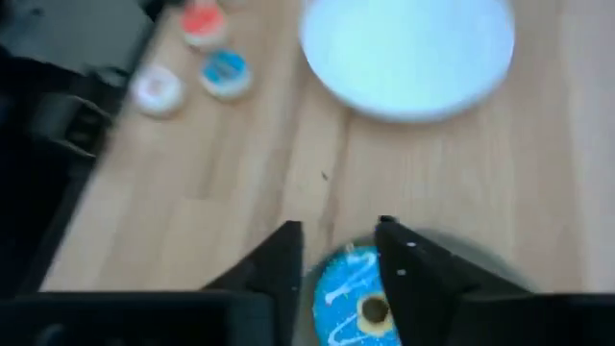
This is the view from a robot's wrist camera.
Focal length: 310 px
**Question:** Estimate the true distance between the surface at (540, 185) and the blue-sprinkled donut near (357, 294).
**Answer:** Around 6.9 inches.

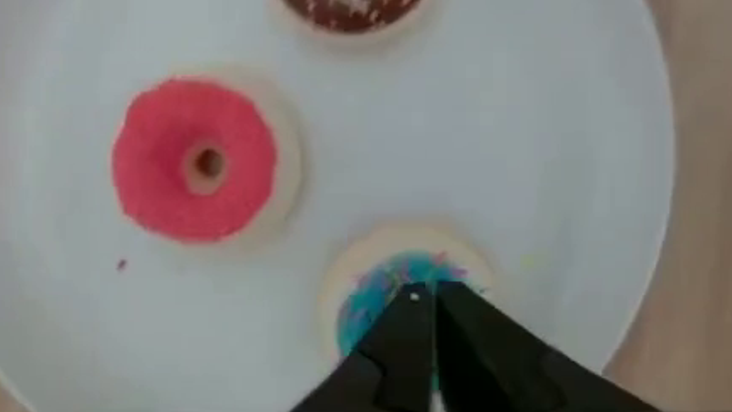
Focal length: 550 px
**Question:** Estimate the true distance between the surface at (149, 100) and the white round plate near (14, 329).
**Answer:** Around 2.9 inches.

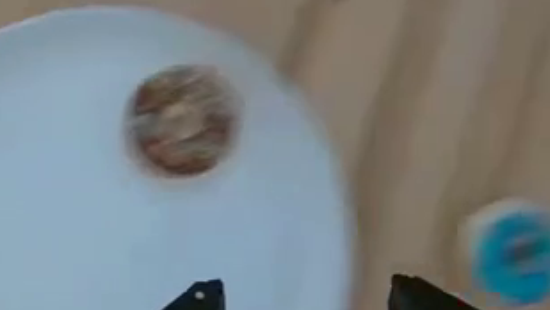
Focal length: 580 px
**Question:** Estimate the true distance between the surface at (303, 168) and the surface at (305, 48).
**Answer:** Around 2.4 inches.

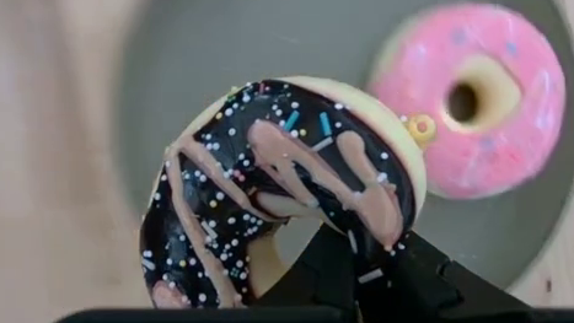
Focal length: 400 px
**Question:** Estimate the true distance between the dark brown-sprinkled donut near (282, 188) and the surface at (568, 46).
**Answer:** Around 7.1 inches.

